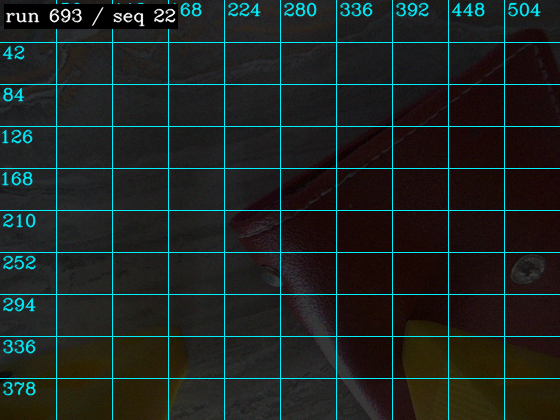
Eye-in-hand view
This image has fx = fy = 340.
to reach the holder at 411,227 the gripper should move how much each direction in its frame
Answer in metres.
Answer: right by 0.028, then up by 0.034, then forward by 0.001
